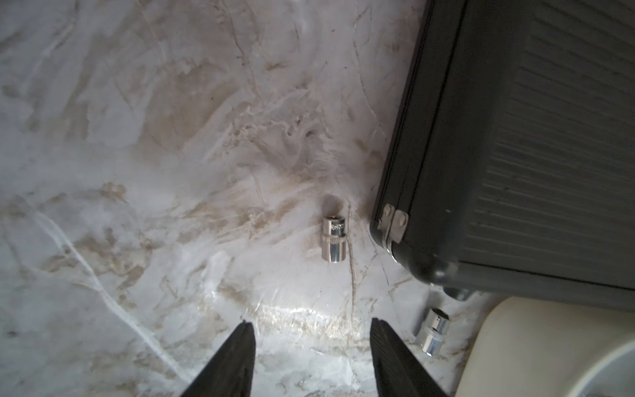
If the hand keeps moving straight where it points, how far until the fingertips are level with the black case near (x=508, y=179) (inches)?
0.8 inches
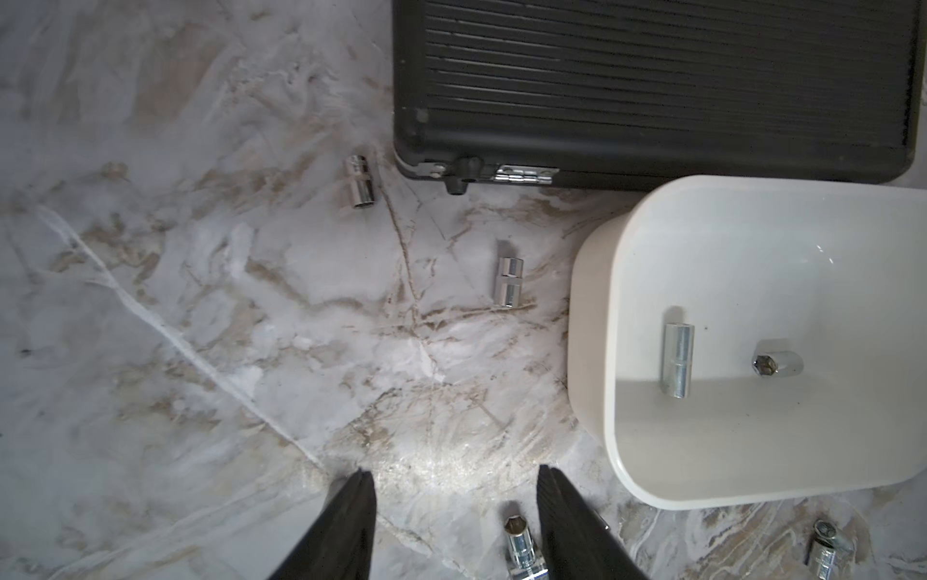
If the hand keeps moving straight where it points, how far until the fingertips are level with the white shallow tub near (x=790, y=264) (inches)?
6.7 inches
